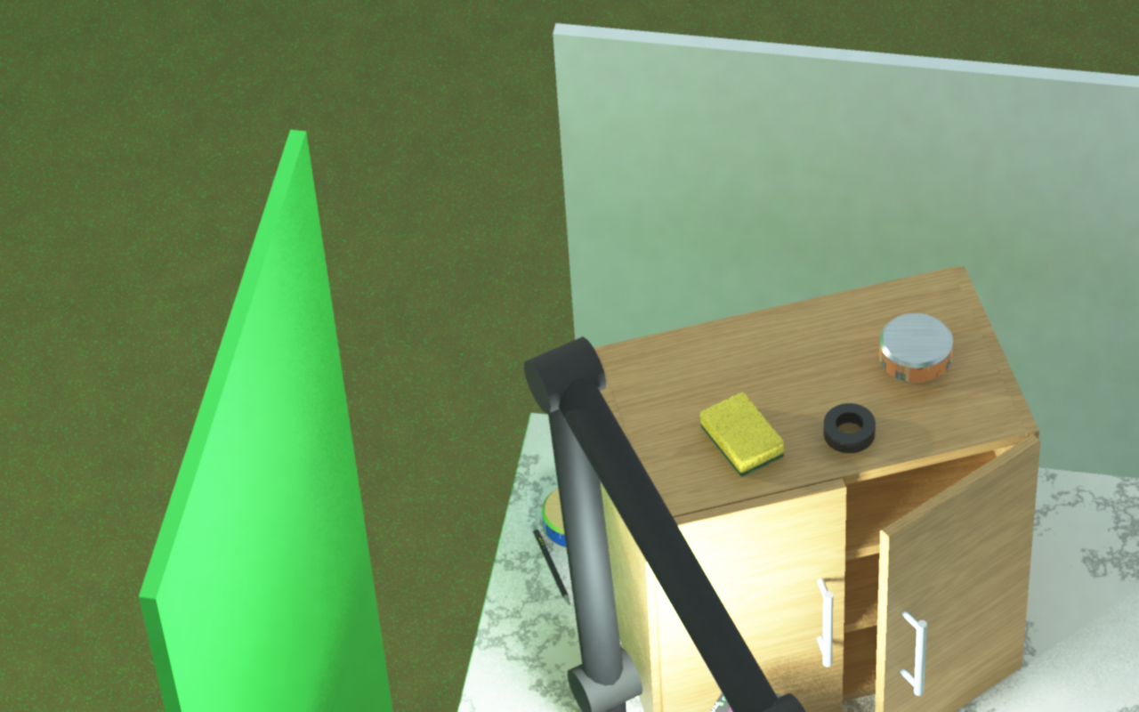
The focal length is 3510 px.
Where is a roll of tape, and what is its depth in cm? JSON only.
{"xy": [849, 440], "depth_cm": 400.6}
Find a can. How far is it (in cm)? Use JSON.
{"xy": [916, 348], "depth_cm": 407.0}
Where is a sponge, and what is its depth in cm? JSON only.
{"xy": [742, 433], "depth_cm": 400.9}
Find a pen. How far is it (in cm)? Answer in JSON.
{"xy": [552, 566], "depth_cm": 448.0}
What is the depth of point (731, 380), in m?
4.098
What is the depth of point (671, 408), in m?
4.074
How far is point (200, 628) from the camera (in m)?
4.083
